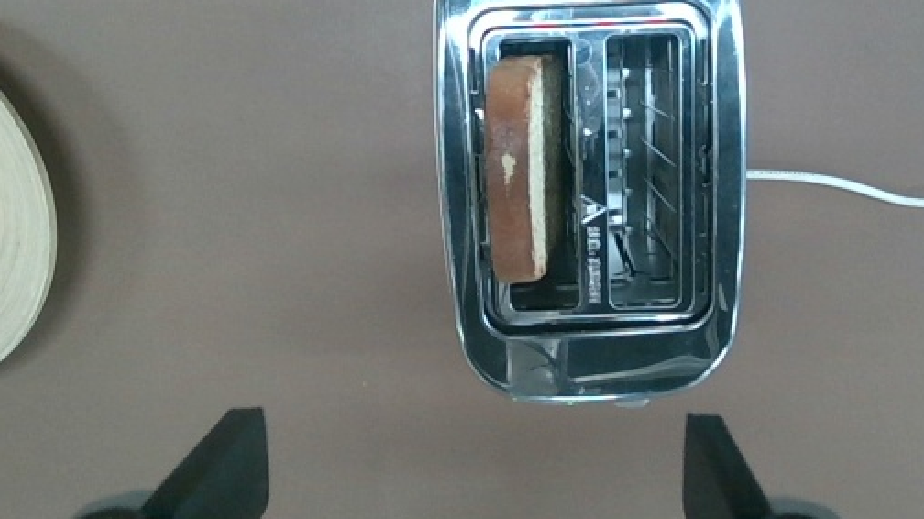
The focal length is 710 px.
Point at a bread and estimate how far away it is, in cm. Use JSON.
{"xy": [523, 85], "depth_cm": 30.7}
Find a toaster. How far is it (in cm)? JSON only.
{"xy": [593, 85], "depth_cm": 35.1}
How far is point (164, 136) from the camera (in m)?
0.536
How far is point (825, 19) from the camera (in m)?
0.519
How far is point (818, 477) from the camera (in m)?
0.580
